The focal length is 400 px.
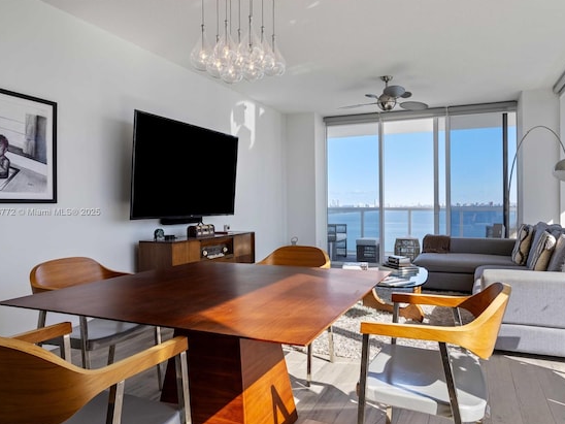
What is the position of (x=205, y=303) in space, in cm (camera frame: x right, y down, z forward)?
(-27, 33, 145)

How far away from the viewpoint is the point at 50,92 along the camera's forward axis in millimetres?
3193

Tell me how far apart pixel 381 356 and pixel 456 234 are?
540 centimetres

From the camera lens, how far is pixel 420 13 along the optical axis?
3.30 metres

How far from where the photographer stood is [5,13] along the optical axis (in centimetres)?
290

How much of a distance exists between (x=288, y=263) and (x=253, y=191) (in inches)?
125

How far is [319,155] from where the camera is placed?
709 centimetres

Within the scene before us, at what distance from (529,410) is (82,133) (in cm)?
368

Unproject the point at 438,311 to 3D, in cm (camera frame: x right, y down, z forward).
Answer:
(147, 93, 375)

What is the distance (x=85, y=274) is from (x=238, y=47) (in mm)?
1661

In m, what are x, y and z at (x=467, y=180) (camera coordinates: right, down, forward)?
(2.97, -0.51, 6.37)

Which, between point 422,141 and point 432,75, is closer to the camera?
point 432,75

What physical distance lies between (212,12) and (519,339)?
11.1 feet

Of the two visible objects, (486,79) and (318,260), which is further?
(486,79)

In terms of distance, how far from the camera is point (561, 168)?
3.45 m

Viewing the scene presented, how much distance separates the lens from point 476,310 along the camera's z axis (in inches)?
65.9

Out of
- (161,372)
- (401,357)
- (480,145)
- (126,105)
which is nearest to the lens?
(401,357)

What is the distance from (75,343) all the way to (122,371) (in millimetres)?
1039

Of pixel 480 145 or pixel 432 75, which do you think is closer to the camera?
pixel 432 75

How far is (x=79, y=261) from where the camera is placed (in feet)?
8.19

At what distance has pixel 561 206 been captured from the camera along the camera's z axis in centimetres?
539

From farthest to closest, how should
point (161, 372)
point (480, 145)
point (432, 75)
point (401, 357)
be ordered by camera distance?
point (480, 145) > point (432, 75) > point (161, 372) > point (401, 357)

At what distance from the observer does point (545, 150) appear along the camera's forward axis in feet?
18.1
